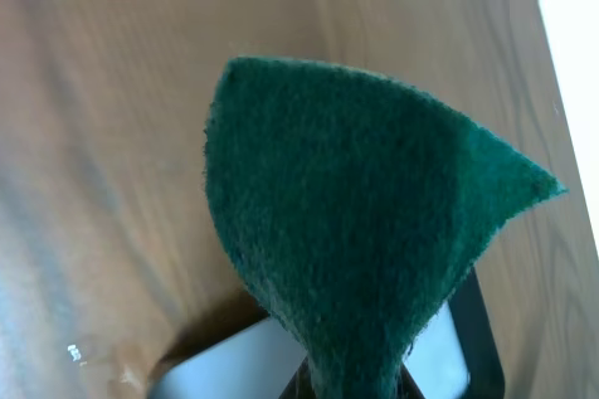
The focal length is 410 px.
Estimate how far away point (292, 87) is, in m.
0.066
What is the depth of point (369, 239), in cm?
6.3
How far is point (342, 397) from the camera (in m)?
0.064
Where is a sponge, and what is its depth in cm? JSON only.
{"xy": [349, 253], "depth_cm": 6.3}
